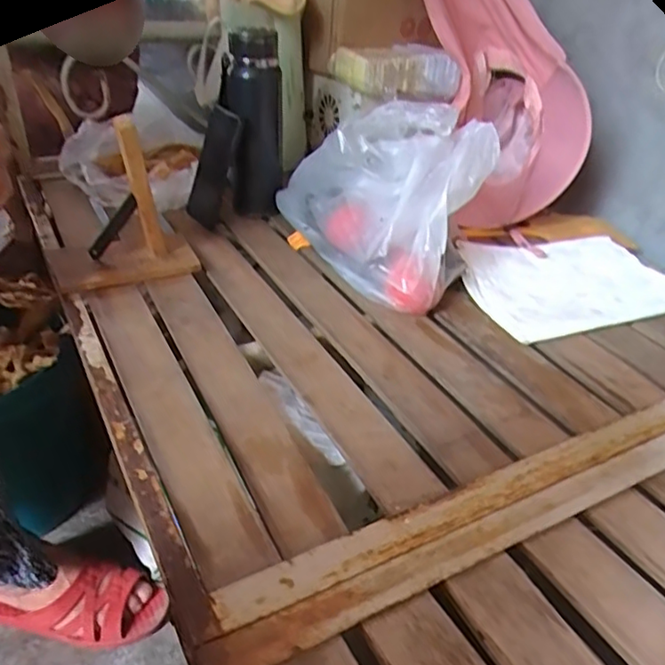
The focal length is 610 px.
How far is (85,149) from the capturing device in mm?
1134

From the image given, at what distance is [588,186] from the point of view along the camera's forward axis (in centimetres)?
114.1

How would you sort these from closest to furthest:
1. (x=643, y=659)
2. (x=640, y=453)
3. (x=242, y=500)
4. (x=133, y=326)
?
1. (x=643, y=659)
2. (x=242, y=500)
3. (x=640, y=453)
4. (x=133, y=326)

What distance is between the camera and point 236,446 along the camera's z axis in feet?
1.83

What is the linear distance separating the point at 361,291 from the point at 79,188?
0.50 meters

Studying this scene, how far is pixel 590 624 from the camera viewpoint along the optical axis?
1.406ft

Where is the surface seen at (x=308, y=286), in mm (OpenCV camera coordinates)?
(-33, -63, 847)

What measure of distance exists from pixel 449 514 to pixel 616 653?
0.15 m

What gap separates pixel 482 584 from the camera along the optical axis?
449 mm

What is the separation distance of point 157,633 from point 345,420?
42.3cm

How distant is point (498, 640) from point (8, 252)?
1316 millimetres

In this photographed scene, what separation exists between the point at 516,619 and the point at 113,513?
0.57 m

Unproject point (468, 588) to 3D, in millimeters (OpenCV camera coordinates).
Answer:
(99, 187, 446)

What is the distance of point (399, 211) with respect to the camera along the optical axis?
2.437 ft

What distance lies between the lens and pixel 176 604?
0.43 meters

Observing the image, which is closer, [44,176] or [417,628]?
[417,628]

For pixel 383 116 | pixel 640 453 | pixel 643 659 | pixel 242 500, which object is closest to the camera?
pixel 643 659

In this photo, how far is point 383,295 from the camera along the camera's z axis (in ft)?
2.46

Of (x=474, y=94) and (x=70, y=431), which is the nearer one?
(x=70, y=431)

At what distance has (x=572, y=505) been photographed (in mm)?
521

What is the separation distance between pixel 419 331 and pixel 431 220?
13.1 cm

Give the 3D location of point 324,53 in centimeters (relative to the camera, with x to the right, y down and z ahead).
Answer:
(-1.4, -50.3, 110.4)

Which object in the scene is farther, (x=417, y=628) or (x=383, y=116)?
(x=383, y=116)
